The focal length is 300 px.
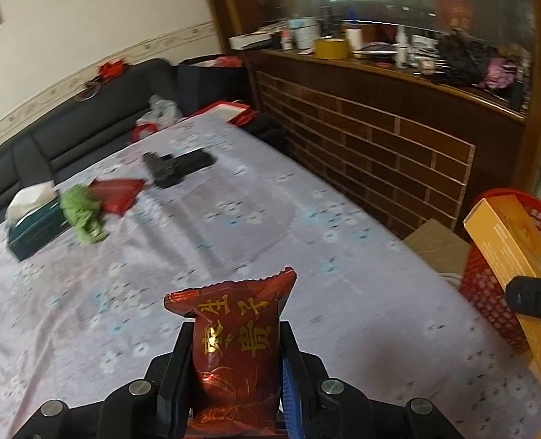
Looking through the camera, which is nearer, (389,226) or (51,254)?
(51,254)

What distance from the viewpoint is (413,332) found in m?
0.24

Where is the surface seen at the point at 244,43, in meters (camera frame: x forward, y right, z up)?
(1.080, -0.087, 0.734)

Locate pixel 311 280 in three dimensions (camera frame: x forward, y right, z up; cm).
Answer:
(30.4, 4.3, -6.3)

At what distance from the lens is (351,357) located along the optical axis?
0.23m

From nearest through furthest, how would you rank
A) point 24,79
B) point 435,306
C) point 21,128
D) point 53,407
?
point 53,407
point 435,306
point 24,79
point 21,128

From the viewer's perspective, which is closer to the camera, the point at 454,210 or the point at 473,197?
the point at 473,197

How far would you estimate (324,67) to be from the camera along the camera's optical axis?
765mm

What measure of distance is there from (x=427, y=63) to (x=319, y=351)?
57.7 centimetres

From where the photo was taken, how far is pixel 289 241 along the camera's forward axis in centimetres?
35.2

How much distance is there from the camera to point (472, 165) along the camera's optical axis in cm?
54.8

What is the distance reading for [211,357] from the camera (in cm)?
8.2

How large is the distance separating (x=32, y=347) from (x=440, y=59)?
2.818ft

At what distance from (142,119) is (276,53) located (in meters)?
0.72

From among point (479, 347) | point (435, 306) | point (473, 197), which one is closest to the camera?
point (479, 347)

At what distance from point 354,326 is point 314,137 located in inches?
33.02

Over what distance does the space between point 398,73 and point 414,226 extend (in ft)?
1.40

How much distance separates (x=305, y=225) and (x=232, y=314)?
28.2cm

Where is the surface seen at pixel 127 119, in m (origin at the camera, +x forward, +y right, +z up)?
(1.302, -0.688, 0.519)

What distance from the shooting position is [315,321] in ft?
0.88

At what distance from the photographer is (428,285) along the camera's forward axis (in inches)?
10.80

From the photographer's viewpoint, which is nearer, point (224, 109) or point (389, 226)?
point (389, 226)

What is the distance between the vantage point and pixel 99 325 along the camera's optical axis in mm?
294
